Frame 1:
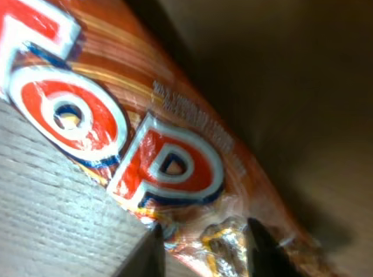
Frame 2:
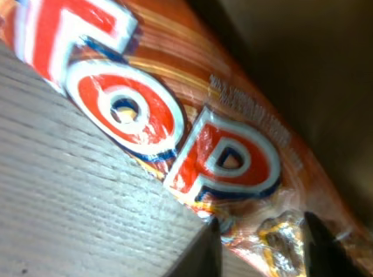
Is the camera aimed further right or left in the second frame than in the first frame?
Left.
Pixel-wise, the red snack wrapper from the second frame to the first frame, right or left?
Left.
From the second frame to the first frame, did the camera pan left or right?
Right.
